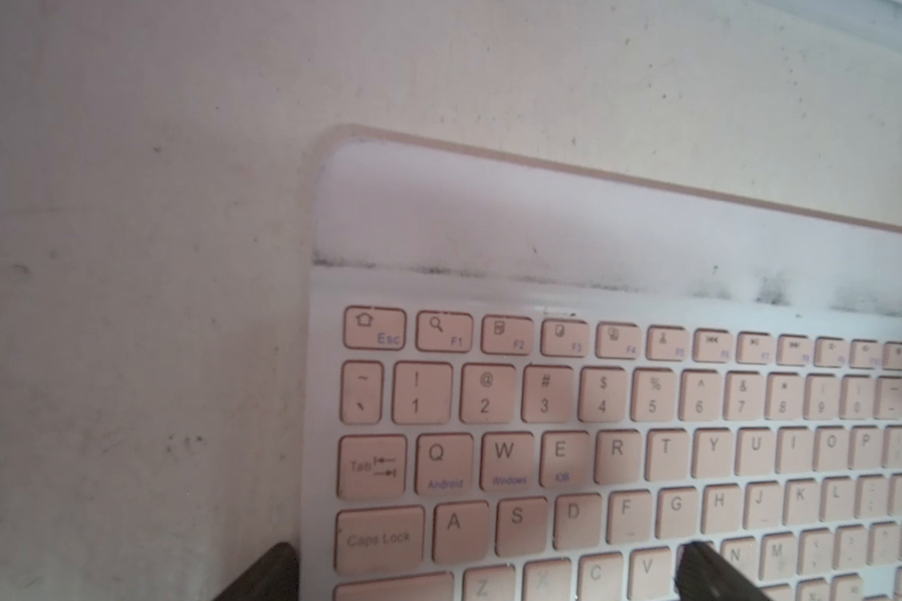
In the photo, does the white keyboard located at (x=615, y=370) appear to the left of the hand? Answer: No.
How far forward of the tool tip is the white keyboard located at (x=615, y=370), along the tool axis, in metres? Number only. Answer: 0.036
